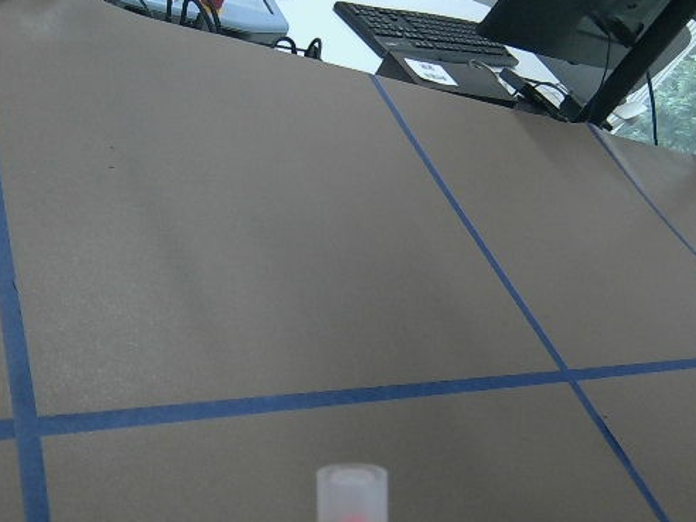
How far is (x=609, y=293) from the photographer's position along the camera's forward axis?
0.649 meters

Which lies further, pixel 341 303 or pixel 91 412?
pixel 341 303

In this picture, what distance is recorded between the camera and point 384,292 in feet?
1.567

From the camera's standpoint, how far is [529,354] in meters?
0.514

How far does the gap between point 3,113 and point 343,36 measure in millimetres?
734

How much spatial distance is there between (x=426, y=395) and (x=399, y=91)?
0.421m

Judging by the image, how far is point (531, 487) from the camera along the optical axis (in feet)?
1.361

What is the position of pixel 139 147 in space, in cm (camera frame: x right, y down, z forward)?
(-14.7, -8.0, 45.5)

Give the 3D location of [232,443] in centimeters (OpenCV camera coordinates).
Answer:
(-5.9, 9.3, 33.0)

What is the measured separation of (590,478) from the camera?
0.448 meters

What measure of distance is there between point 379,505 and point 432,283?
377 millimetres

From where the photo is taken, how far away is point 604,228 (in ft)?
2.468

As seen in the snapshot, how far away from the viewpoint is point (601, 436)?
19.16 inches

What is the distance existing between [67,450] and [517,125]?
0.702 meters

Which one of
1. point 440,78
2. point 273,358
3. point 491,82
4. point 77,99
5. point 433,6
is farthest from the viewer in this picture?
point 433,6

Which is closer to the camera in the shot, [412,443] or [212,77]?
[412,443]

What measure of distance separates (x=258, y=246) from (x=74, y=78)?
0.188 m

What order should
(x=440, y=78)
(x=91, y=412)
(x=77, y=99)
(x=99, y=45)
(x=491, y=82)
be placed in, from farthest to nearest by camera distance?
(x=491, y=82)
(x=440, y=78)
(x=99, y=45)
(x=77, y=99)
(x=91, y=412)

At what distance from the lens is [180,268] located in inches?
15.57

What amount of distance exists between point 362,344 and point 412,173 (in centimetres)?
24.3

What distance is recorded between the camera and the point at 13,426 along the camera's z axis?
28.0 cm

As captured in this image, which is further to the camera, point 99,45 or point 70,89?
point 99,45

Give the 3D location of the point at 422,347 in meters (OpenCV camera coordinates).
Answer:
(0.051, 0.060, 0.456)
